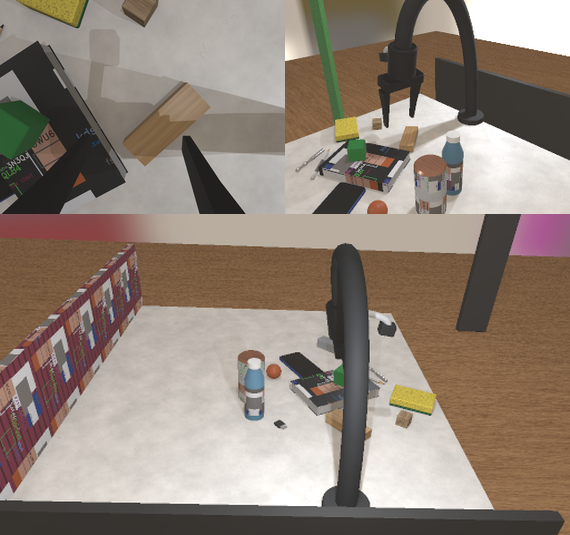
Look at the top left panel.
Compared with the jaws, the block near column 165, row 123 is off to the right.
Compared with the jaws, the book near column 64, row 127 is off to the left.
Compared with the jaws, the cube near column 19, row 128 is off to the left.
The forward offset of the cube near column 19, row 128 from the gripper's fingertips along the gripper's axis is 1.6cm.
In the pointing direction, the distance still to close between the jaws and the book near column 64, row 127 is 5.5cm.
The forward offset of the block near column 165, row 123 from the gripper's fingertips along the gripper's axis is 5.9cm.
